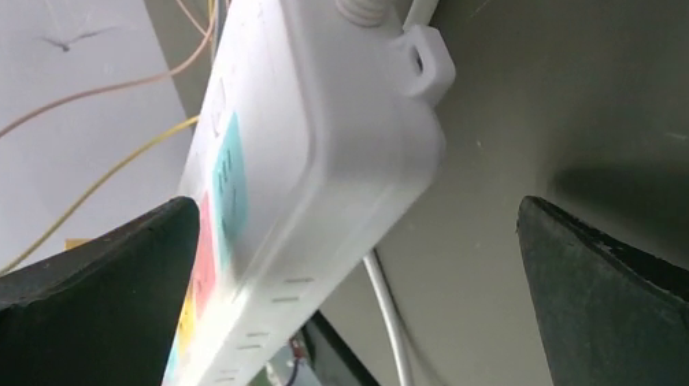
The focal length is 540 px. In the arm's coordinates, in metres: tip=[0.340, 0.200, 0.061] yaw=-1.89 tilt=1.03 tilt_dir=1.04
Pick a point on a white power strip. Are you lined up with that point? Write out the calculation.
White power strip: at (318, 143)
Spot straight below the gripper: (486, 148)
Offset right in the picture ~ 0.024 m (as if seen from straight overhead; perspective puts the point's pixel left of the landing spot)
Offset up in the picture ~ 0.050 m
Picture right, in the arm's axes = (cos(yaw), sin(yaw)) = (cos(-1.89), sin(-1.89)) = (-0.314, -0.949)
Picture up, in the arm's axes = (-sin(yaw), cos(yaw)) = (0.949, -0.314)
Move = offset right * picture right + offset up * picture up = 0.024 * (-0.314, -0.949) + 0.050 * (0.949, -0.314) = (0.040, -0.038) m
New position = tip + move = (0.340, 0.200) + (0.040, -0.038) = (0.380, 0.162) m
Length of the move = sqrt(0.040**2 + (-0.038)**2) = 0.055 m
Lined up (within 0.02 m)? 0.055 >= 0.02, so no
